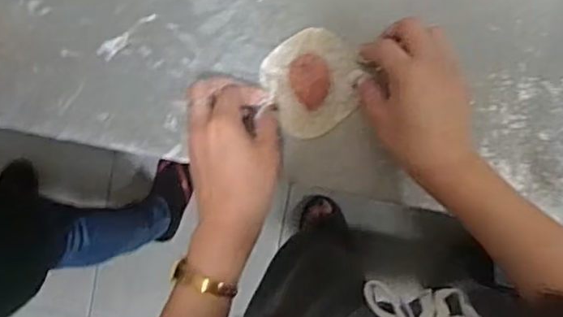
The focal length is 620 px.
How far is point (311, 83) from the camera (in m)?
0.50
